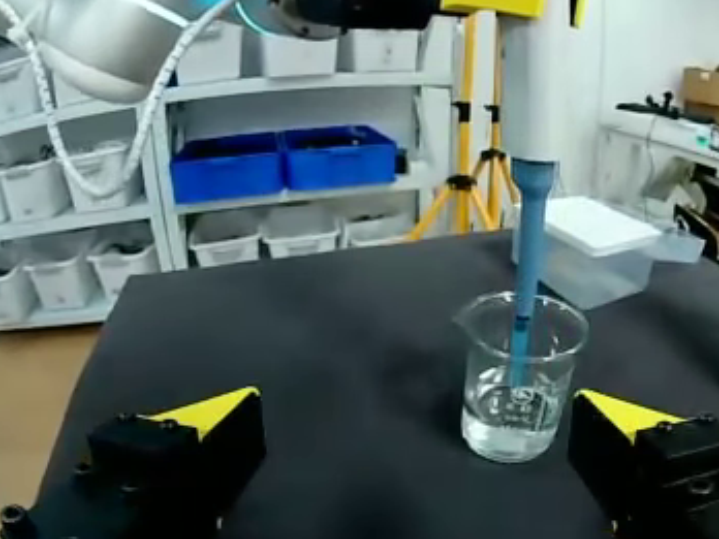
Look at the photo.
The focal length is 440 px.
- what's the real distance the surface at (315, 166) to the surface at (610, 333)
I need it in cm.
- 134 centimeters
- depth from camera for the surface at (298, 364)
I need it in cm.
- 32 centimeters
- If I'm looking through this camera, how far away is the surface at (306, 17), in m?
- 0.25 meters
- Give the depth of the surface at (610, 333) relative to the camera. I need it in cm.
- 32 centimeters
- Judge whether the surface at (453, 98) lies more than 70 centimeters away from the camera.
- yes
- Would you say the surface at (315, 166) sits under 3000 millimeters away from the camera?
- yes
